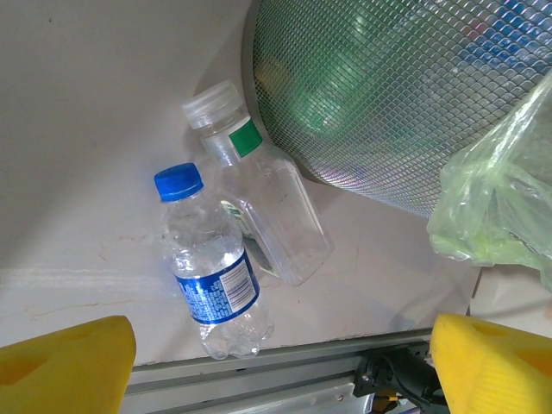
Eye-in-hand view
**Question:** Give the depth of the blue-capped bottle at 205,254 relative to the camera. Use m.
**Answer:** Around 0.237 m.

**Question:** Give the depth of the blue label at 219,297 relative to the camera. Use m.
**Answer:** Around 0.242 m.

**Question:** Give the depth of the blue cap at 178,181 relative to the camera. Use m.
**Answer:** Around 0.229 m.

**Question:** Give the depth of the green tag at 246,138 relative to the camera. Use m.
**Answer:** Around 0.242 m.

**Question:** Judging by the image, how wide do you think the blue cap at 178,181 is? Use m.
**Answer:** Close to 0.030 m.

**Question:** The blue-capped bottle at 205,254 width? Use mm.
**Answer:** Close to 53 mm.

